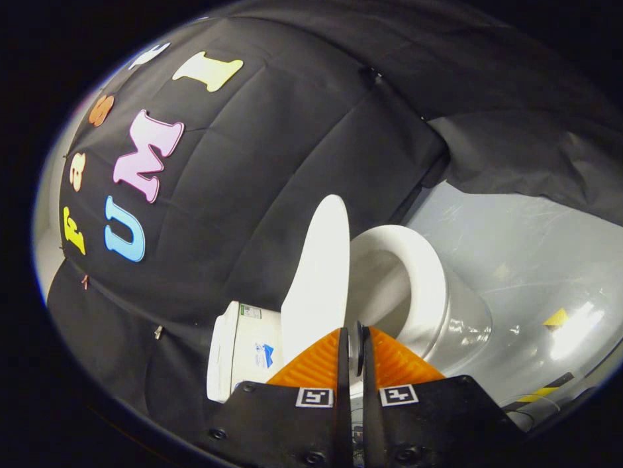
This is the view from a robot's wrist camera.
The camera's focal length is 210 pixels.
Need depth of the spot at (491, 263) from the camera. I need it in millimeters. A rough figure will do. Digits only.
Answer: 568
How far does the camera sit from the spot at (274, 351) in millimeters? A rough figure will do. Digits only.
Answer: 503
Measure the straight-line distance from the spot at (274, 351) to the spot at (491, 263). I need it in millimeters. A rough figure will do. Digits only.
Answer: 812
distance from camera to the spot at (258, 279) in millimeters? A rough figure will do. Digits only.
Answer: 1032
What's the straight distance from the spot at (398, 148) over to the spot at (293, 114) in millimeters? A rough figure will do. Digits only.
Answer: 471
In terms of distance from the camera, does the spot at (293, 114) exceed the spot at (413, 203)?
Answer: No.
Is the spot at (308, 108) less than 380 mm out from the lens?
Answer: No.
